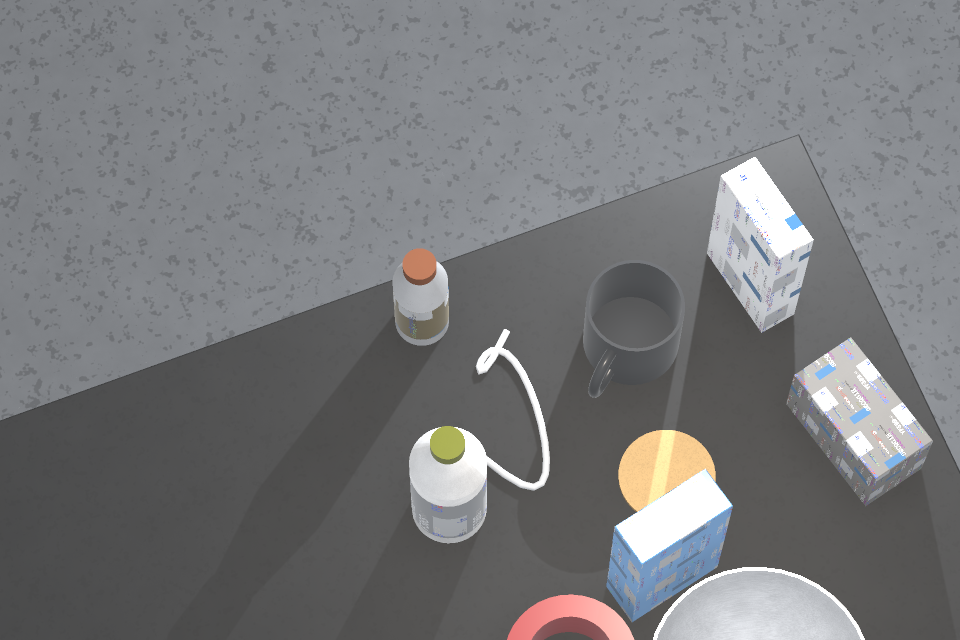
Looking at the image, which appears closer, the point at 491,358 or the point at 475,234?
the point at 491,358

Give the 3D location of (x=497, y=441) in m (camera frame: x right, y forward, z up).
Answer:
(0.016, 2.689, -0.110)

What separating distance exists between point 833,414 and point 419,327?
0.38 meters

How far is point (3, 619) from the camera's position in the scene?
2.63 meters

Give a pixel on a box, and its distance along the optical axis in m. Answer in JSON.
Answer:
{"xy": [858, 421], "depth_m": 2.616}

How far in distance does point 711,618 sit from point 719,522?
0.13 m

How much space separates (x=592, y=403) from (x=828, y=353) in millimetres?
222

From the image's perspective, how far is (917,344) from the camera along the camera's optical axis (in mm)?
3560

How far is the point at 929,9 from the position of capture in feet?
12.24

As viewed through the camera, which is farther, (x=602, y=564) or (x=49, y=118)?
(x=49, y=118)

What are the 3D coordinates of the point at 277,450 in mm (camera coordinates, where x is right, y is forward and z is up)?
(-183, 2685, -118)

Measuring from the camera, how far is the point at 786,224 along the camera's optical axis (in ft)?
8.47

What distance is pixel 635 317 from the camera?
273.0cm

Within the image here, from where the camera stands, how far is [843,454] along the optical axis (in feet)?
8.65

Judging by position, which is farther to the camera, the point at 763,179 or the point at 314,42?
the point at 314,42

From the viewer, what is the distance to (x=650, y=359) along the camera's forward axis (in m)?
2.66

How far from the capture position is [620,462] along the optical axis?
2.68 m

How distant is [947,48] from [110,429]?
1.44m
